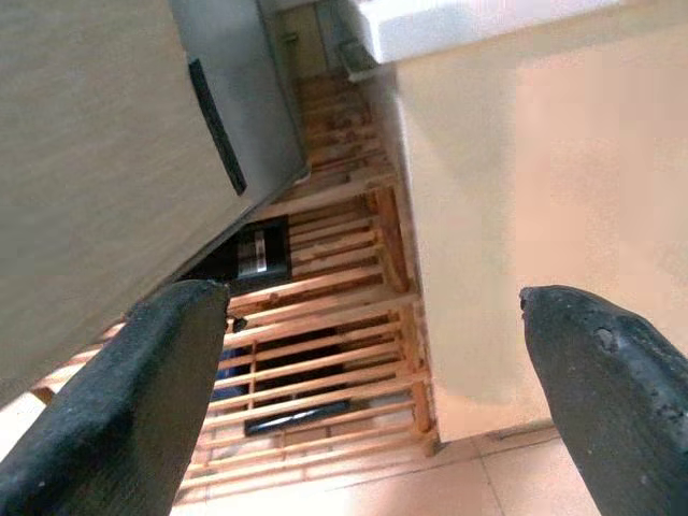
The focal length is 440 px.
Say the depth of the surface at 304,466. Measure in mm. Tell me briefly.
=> I'd estimate 862 millimetres.
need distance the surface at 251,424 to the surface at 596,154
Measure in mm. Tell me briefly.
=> Just about 737 millimetres.
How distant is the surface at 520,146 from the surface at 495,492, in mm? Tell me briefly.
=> 652 millimetres
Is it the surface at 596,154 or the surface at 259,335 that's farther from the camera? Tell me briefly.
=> The surface at 259,335, by depth.
